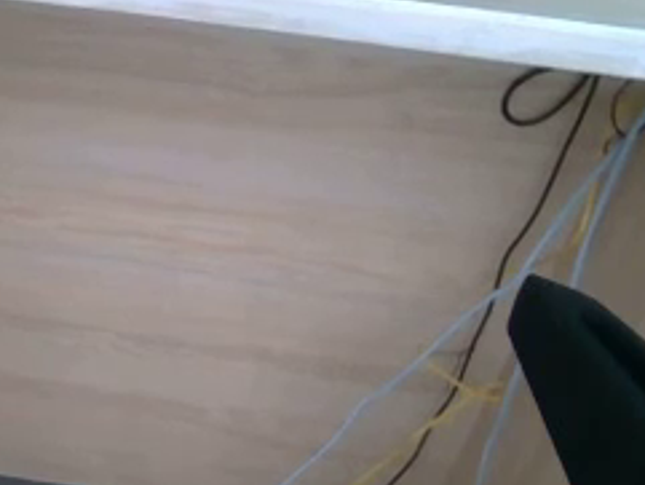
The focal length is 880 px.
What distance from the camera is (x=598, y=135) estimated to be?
1004 millimetres

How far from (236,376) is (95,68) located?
471 millimetres

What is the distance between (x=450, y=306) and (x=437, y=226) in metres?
0.121

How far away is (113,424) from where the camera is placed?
1.241 m

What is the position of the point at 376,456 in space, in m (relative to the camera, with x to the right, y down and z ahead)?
(0.074, 0.307, 1.287)

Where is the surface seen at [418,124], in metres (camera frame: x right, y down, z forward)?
(0.095, -0.120, 0.996)

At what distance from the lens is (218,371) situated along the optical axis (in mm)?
1188

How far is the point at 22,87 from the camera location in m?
0.928

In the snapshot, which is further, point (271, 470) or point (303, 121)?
point (271, 470)

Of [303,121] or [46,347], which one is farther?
[46,347]

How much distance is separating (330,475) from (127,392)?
1.076ft

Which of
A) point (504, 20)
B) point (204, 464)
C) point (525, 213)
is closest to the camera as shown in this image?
point (504, 20)

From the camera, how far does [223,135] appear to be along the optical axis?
3.228 feet

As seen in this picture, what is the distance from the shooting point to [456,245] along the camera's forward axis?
109.0cm

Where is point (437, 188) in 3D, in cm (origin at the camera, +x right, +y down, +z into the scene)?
(12.1, -5.5, 104.4)

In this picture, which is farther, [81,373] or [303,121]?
[81,373]

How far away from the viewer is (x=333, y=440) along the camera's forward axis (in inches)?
49.84

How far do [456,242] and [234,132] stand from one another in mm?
293

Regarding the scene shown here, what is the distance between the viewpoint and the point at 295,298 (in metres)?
1.122

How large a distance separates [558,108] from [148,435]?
683 millimetres

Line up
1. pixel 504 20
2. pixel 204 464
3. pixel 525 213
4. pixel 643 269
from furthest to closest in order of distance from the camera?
pixel 204 464 → pixel 525 213 → pixel 643 269 → pixel 504 20

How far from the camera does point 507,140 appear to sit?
1.015 m

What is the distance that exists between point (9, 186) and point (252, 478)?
0.593m
